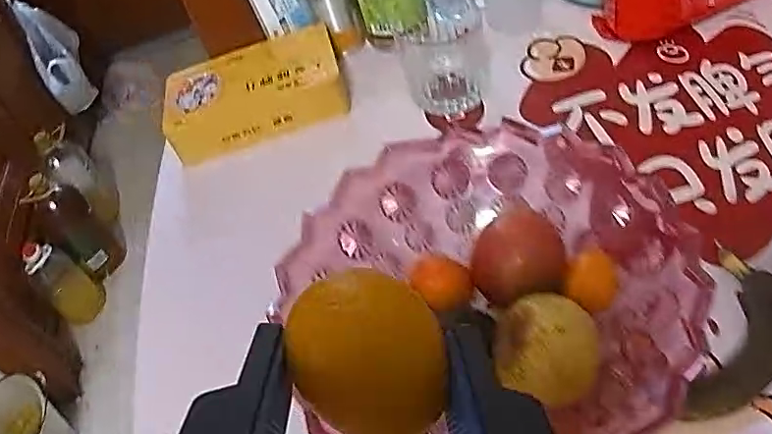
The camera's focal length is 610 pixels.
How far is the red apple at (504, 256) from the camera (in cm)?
40.5
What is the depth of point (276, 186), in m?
0.552
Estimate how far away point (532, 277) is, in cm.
37.0
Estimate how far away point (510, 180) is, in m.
0.442
